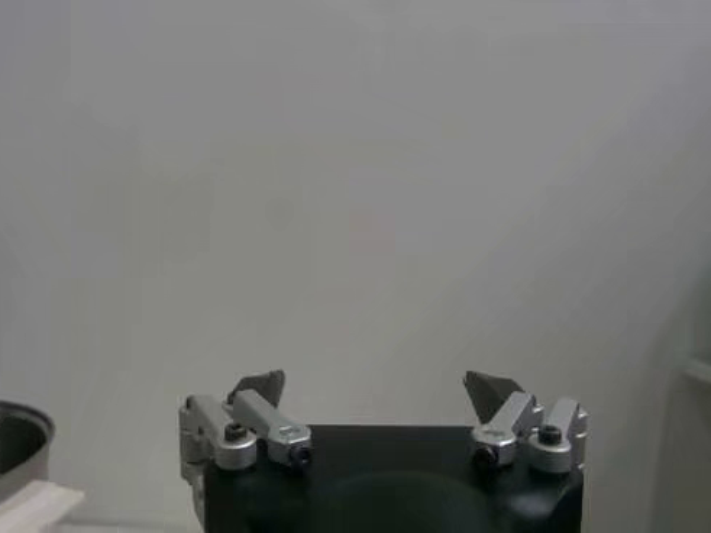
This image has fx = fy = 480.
The range from the camera to the spot at pixel 48,333 is 66cm.
The camera's distance to the spot at pixel 668,26 comes out to 59cm.
Looking through the camera, the spot at pixel 349,467 is about 14cm away.
